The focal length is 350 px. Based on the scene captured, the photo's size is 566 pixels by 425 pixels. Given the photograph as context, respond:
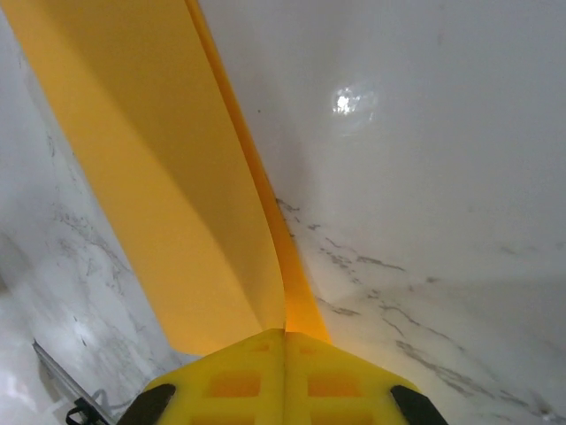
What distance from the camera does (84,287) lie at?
0.748ft

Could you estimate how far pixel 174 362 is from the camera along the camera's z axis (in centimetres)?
17.2

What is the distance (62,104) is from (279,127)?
113mm

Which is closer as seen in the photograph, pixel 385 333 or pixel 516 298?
pixel 516 298

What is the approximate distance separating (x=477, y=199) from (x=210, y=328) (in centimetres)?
10.5

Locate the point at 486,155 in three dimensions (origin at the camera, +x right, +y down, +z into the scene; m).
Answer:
(0.030, -0.009, 0.051)

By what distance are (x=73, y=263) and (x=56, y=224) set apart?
27 mm

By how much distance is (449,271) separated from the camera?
0.201 feet

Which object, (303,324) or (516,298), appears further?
(303,324)

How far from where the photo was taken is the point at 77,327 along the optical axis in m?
0.299

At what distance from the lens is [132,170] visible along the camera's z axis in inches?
4.79

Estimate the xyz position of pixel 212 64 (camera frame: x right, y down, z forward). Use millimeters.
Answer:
(-16, -34, 78)

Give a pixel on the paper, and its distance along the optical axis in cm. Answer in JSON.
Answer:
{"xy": [159, 159], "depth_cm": 10.7}

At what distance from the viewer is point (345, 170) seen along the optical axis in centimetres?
6.7

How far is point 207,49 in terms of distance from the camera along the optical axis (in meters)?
0.077

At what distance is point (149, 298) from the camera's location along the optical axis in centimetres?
15.9

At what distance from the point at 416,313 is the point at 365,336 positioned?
0.053ft

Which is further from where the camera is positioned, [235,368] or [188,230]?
[188,230]
